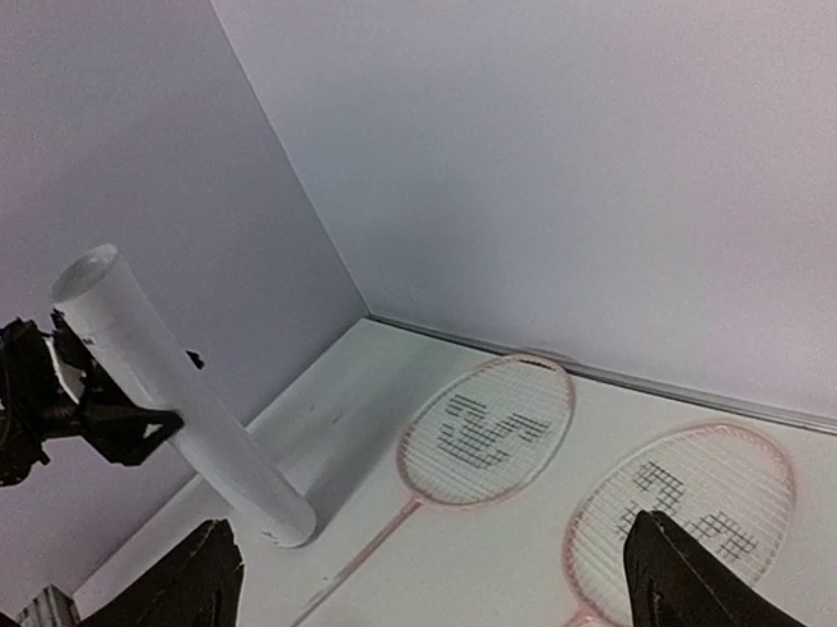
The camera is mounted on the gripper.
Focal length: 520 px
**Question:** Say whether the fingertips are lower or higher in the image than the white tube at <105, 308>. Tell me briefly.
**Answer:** In the image, the fingertips appear lower than the white tube at <105, 308>.

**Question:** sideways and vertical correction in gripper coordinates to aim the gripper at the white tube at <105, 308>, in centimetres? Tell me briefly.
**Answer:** You'd move 24.2 cm to the left and 7.6 cm down.

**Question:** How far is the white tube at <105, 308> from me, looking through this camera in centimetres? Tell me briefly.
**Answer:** 33.7 cm.

